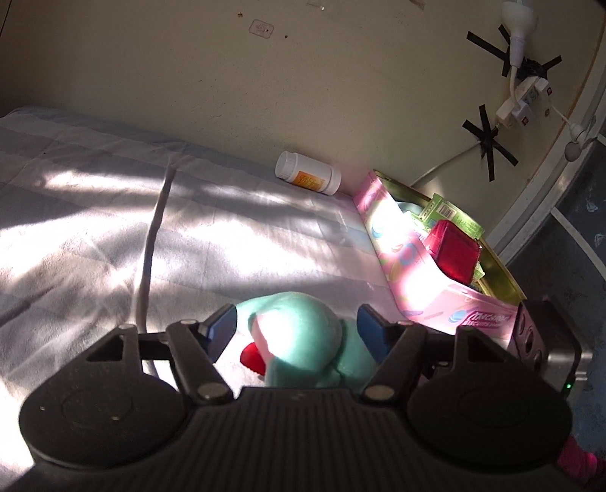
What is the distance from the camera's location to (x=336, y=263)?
1.096ft

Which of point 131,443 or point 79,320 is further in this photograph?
point 79,320

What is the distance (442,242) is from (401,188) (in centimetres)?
19.8

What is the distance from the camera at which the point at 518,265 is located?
61.5cm

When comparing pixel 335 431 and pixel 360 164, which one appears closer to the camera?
pixel 335 431

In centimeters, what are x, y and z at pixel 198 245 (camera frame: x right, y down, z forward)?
(-9.2, 0.2, 25.7)

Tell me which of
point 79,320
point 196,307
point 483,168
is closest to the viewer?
point 79,320

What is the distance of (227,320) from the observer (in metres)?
0.12

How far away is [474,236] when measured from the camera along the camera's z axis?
0.44 metres

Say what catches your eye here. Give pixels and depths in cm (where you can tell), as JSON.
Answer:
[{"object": "teal plush toy", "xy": [303, 333]}, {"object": "pink box", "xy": [412, 265], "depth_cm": 31.6}, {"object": "white pill bottle", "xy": [309, 177], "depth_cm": 44.7}, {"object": "red pouch", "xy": [456, 257], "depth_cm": 37.7}, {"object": "bed sheet", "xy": [94, 226], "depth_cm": 21.1}]

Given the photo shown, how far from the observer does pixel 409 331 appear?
0.09 metres

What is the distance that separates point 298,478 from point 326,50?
46.7 centimetres

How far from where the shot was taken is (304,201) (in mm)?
424

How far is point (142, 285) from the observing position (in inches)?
7.73

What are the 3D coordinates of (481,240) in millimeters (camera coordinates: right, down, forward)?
(418, -6, 533)

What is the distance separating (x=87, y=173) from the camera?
0.25 meters

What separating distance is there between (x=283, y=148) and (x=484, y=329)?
43.9 centimetres

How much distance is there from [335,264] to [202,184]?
193 millimetres
